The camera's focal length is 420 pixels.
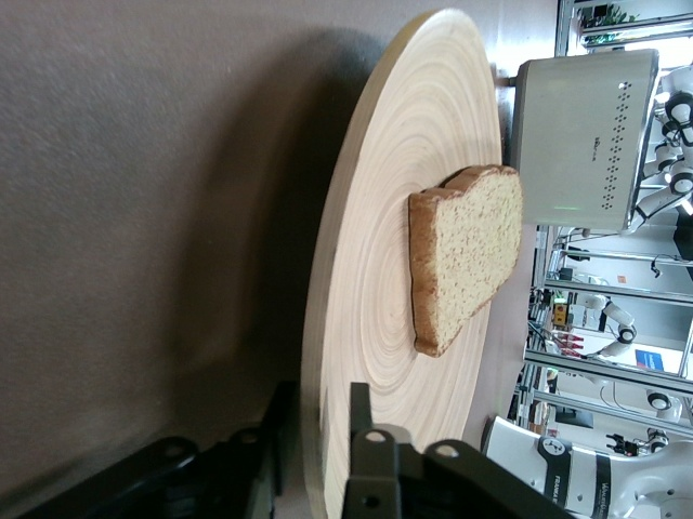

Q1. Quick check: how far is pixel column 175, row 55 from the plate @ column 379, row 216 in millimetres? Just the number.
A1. 121

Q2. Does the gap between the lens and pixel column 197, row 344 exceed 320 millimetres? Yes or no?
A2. no

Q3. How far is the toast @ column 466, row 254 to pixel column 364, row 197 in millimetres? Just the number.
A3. 138

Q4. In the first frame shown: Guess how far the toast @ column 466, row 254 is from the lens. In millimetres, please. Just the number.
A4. 295

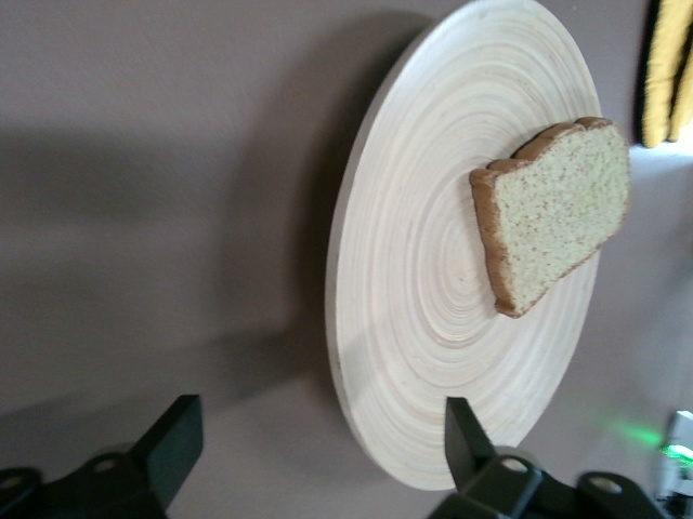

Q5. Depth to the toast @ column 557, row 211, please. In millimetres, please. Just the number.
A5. 304

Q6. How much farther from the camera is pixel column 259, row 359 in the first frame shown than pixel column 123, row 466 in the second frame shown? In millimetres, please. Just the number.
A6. 63

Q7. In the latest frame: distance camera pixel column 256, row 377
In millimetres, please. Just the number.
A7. 202

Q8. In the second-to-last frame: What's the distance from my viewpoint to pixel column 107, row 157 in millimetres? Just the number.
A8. 106

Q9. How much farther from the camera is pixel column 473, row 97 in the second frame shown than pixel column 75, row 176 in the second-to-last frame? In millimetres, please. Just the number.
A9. 146

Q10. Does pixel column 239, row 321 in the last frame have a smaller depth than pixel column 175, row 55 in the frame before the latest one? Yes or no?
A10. no

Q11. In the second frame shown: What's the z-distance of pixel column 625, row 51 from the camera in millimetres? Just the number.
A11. 466

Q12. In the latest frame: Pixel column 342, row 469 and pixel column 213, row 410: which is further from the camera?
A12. pixel column 342, row 469

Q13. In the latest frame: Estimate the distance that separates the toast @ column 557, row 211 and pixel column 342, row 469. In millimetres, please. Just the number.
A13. 231

